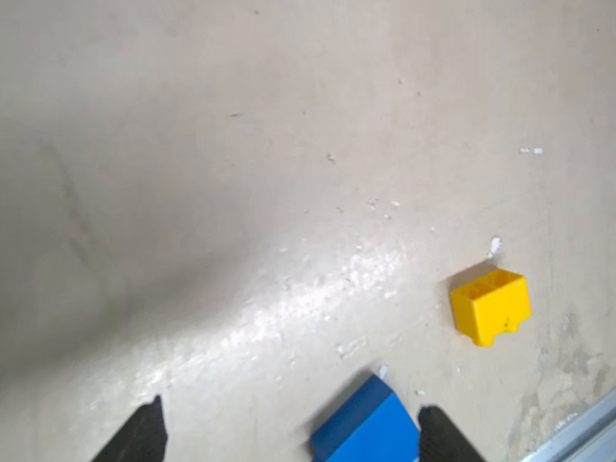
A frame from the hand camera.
If a text caption were centered exactly between the blue lego at column 368, row 441 and the yellow lego at column 490, row 304, on which side of the caption would the blue lego at column 368, row 441 be: right or left?
Left.

If pixels are streamed from the bottom row upward, does the blue lego at column 368, row 441 arrive before the yellow lego at column 490, row 304?
Yes.

If we want the yellow lego at column 490, row 304 and the blue lego at column 368, row 441 less likely to touch, which way should the yellow lego at column 490, row 304 be nudged sideways in the picture, left or right?
Right.

